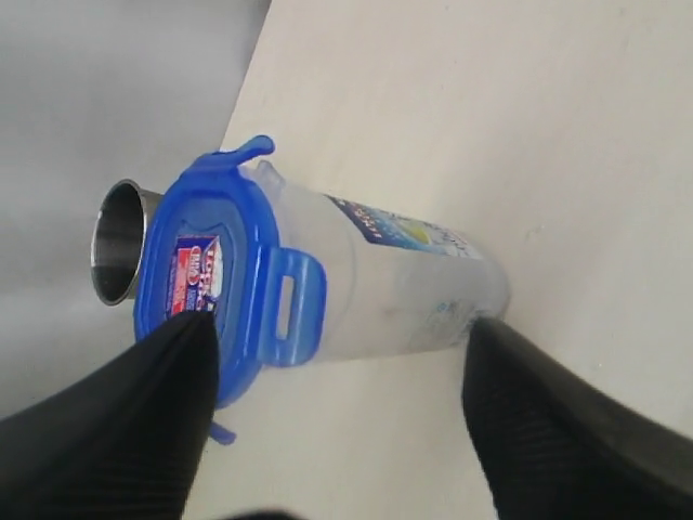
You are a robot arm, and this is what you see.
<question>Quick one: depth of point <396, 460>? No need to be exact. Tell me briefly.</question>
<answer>Approximately 0.33 meters.</answer>
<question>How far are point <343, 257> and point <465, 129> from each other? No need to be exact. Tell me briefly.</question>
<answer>Looks like 0.16 meters.</answer>
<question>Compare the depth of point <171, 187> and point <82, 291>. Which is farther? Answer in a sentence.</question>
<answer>Point <82, 291> is the more distant one.</answer>
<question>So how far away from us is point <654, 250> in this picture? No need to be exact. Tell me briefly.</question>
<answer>Maybe 0.24 meters.</answer>
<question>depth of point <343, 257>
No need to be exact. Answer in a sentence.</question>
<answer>Its depth is about 0.20 meters.</answer>
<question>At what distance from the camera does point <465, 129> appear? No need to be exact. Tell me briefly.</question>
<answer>Close to 0.32 meters.</answer>
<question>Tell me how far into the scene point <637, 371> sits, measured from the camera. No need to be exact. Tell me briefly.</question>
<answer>0.24 meters, roughly.</answer>
